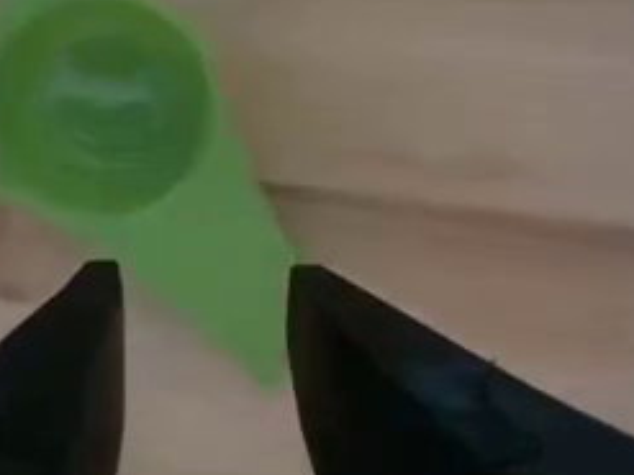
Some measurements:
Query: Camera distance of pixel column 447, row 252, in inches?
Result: 9.9 in
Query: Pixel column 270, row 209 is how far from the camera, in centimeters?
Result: 24.2 cm
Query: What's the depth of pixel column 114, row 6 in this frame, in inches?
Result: 7.5 in
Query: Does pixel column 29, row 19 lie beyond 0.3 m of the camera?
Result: no
